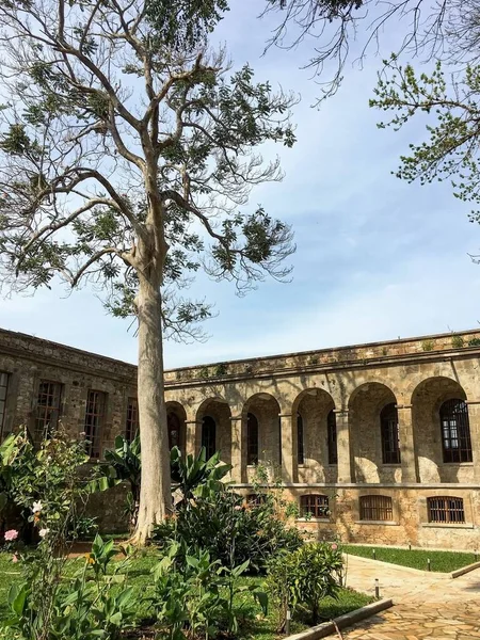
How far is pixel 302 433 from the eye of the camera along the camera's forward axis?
23375mm

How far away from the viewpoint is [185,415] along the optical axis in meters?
26.7

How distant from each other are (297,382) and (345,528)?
5.59 meters

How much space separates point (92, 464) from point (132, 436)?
3.40 metres

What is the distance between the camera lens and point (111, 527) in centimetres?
1917

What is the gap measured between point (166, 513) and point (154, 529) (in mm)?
1283

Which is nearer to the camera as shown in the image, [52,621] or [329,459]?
[52,621]

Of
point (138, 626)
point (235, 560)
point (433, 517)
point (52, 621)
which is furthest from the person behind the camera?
point (433, 517)

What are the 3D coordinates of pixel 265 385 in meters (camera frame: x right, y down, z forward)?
(1.03, 2.68, 22.23)

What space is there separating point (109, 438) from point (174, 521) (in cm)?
1158

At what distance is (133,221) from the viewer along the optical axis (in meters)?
14.2

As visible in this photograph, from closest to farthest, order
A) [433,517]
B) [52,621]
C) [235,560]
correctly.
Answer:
[52,621] < [235,560] < [433,517]

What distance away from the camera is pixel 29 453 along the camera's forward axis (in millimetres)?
14219

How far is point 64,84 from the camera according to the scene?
582 inches

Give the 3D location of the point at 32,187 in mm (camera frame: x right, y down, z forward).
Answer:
(-5513, -3529, 14445)

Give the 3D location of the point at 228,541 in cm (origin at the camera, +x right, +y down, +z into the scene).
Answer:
(-19, 378, 929)

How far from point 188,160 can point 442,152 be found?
10305 mm

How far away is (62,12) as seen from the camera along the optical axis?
43.1 feet

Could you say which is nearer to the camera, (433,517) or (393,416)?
(433,517)

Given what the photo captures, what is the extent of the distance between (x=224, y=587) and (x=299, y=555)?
2172mm

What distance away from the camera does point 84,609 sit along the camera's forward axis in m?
4.81

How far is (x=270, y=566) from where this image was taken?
277 inches
